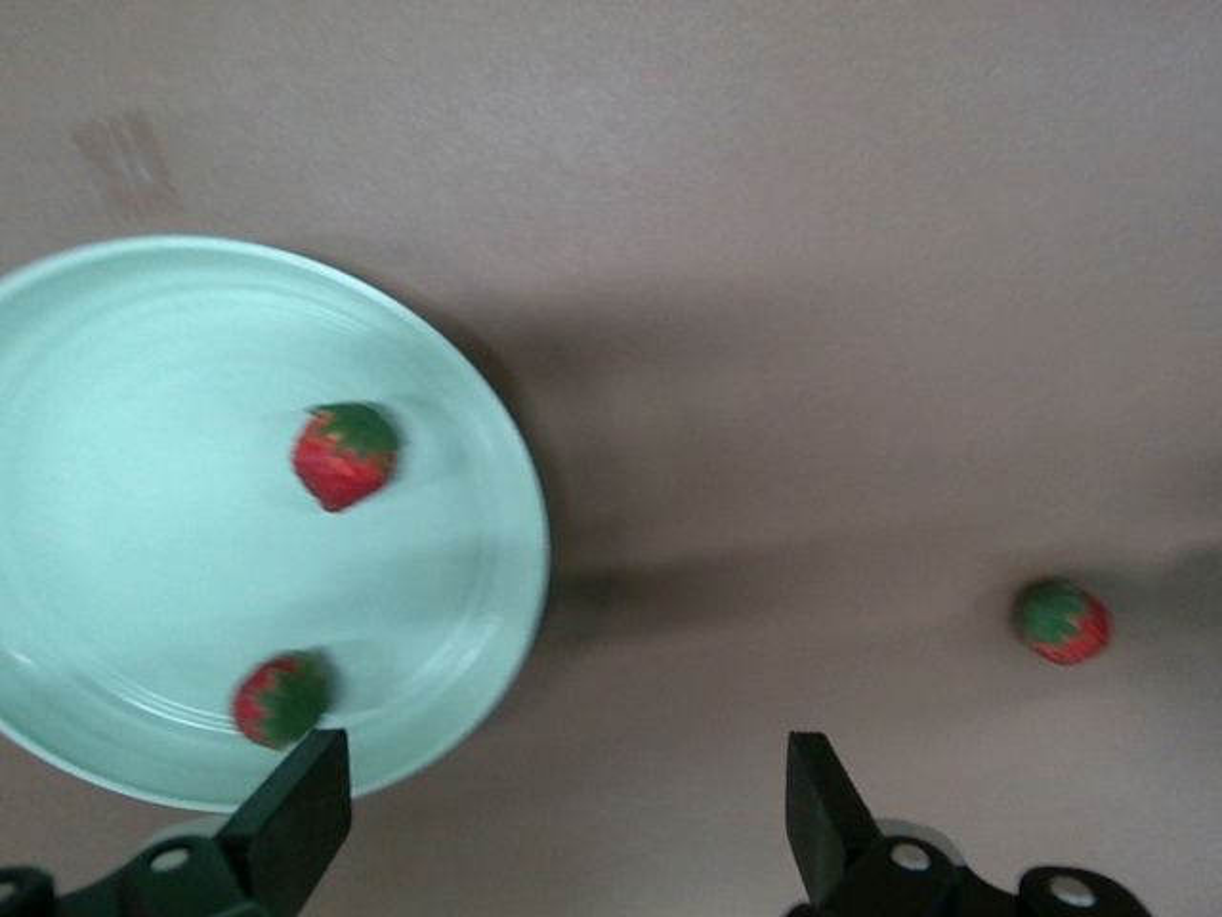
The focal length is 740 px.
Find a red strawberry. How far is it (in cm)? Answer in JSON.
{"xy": [346, 453], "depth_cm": 22.8}
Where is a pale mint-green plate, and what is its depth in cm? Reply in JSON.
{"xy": [172, 558], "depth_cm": 25.4}
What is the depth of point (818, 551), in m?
0.289
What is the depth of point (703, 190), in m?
0.245
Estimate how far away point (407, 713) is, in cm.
27.4
